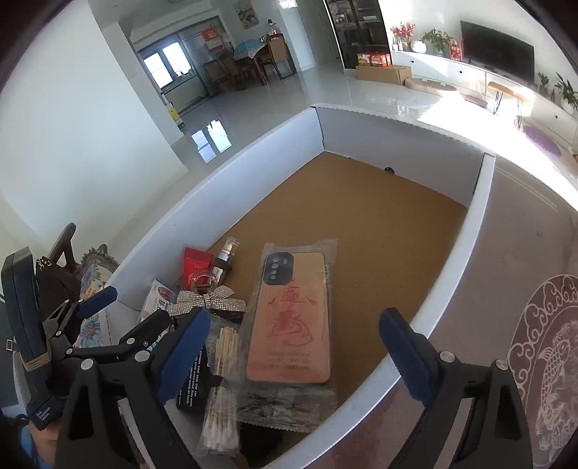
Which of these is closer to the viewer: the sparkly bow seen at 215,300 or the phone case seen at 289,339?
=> the phone case
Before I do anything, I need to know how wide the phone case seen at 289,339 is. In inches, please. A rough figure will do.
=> approx. 3 inches
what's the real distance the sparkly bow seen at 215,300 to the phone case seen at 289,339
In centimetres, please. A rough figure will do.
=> approx. 10 centimetres
